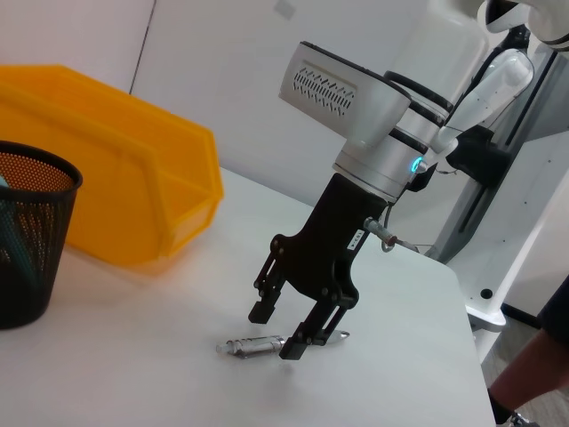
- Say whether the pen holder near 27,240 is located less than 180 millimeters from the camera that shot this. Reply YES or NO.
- NO
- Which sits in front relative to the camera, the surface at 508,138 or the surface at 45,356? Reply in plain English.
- That's the surface at 45,356.
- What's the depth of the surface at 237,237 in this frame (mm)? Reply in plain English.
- Maybe 662 millimeters.
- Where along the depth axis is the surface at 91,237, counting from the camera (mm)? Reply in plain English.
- Approximately 484 millimeters.
